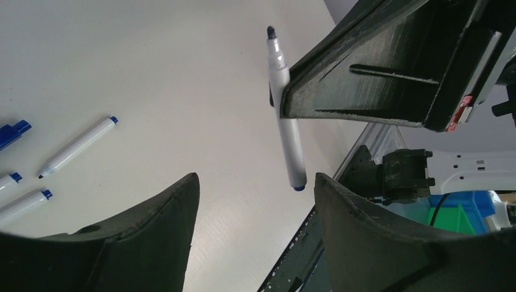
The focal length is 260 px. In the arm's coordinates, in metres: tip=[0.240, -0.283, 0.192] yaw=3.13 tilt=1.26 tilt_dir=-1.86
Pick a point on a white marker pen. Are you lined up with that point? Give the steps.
White marker pen: at (38, 199)
Going straight down, the gripper lands at: (151, 198)
Offset right in the image ≈ -0.096 m
Offset up in the image ≈ -0.005 m
Image right, in the arm's axes = (cos(yaw), sin(yaw)) = (cos(3.13), sin(3.13)) = (-1.000, 0.012)
Image up, in the arm's axes = (-sin(yaw), cos(yaw)) = (-0.012, -1.000)
Move = offset right · image right + offset up · image up = -0.096 · (-1.000, 0.012) + (-0.005) · (-0.012, -1.000) = (0.096, 0.004) m
Target = tip + move = (0.240, -0.283) + (0.096, 0.004) = (0.336, -0.279) m
Distance to move = √(0.096² + 0.004²) = 0.096 m
Lined up (within 0.02 m)? 0.096 ≥ 0.02, so no
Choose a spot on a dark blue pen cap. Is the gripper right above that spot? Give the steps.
Dark blue pen cap: at (15, 176)
Going straight down, the gripper lands at: (151, 198)
Offset right in the image ≈ -0.113 m
Offset up in the image ≈ 0.013 m
Image right, in the arm's axes = (cos(yaw), sin(yaw)) = (cos(3.13), sin(3.13)) = (-1.000, 0.012)
Image up, in the arm's axes = (-sin(yaw), cos(yaw)) = (-0.012, -1.000)
Move = offset right · image right + offset up · image up = -0.113 · (-1.000, 0.012) + 0.013 · (-0.012, -1.000) = (0.113, -0.014) m
Target = tip + move = (0.240, -0.283) + (0.113, -0.014) = (0.353, -0.297) m
Distance to move = √(0.113² + (-0.014)²) = 0.114 m
Lined up (within 0.02 m)? 0.114 ≥ 0.02, so no
